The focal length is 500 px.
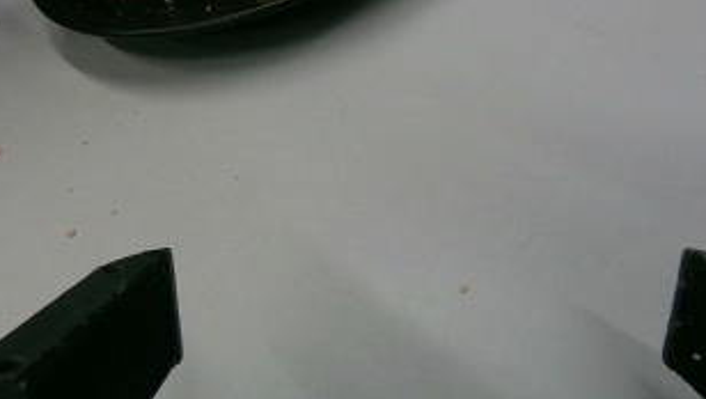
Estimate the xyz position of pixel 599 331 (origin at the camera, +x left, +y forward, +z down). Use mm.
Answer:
(-55, 108, 30)

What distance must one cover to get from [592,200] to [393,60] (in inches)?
3.42

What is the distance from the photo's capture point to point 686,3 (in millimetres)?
166

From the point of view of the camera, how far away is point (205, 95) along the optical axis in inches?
7.54

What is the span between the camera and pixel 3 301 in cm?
15.1

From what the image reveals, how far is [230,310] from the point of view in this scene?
5.21 inches

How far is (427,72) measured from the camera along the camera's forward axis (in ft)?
0.567

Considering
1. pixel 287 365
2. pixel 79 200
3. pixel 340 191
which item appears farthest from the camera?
pixel 79 200

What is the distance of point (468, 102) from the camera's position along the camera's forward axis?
0.525 ft

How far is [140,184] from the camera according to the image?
169 mm

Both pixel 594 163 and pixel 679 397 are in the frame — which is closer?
pixel 679 397

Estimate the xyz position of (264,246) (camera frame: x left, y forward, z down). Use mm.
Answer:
(25, 143, 13)

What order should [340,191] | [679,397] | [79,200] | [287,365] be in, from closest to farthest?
[679,397] → [287,365] → [340,191] → [79,200]

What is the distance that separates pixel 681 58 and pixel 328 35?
0.402 ft

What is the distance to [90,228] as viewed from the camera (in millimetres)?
162

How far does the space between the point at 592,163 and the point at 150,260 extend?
11.5cm

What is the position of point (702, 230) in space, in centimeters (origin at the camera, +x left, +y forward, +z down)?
(-8.5, 11.7, 0.8)

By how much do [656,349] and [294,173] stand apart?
0.354 feet

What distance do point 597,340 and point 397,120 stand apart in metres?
0.088

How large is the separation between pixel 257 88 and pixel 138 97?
0.165 ft

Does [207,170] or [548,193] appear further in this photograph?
[207,170]

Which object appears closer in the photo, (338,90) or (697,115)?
(697,115)

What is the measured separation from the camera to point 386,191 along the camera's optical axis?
5.71 inches
